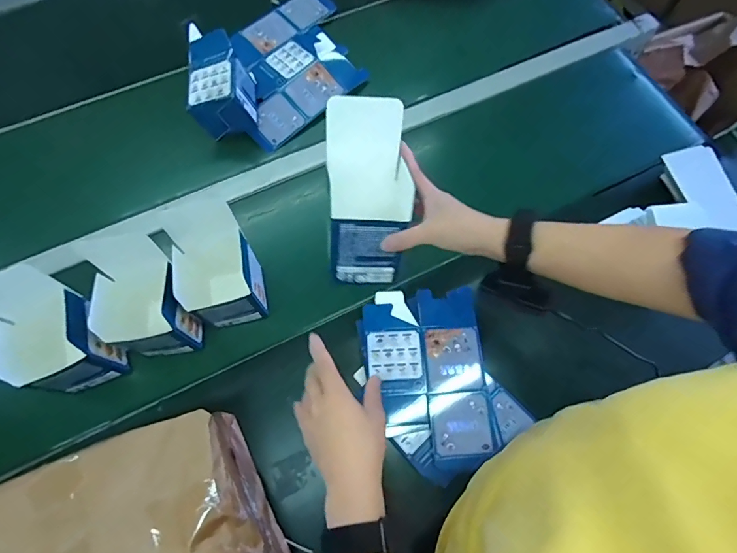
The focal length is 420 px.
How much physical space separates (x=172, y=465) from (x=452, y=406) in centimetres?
33.6

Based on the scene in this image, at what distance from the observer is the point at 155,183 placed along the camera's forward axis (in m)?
1.003

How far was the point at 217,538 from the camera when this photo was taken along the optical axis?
42.6 centimetres

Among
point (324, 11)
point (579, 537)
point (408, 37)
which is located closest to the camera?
point (579, 537)

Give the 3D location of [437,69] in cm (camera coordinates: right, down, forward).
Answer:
(16.5, -49.4, 100.0)

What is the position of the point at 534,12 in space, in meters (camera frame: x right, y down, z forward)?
(0.359, -0.570, 0.903)

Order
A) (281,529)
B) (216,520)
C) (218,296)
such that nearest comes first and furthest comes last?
(216,520)
(281,529)
(218,296)

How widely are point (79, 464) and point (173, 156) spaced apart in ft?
2.475

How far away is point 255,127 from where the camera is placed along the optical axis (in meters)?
0.688

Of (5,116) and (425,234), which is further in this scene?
(5,116)

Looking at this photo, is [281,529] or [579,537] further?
[281,529]

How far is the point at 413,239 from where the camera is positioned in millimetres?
437

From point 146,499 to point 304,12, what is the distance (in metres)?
0.797

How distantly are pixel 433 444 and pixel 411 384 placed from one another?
79 mm

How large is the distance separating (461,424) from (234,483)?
0.283 meters

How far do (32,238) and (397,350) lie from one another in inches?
33.33

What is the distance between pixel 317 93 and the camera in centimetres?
71.8

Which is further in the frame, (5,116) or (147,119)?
(147,119)

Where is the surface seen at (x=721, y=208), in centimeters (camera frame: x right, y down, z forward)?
(50.8, -9.8, 60.2)

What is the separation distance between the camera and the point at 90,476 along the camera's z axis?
0.445m

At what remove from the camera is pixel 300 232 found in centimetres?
70.4

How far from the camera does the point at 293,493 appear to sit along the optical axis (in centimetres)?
53.6

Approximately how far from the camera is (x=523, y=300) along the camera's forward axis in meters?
0.429
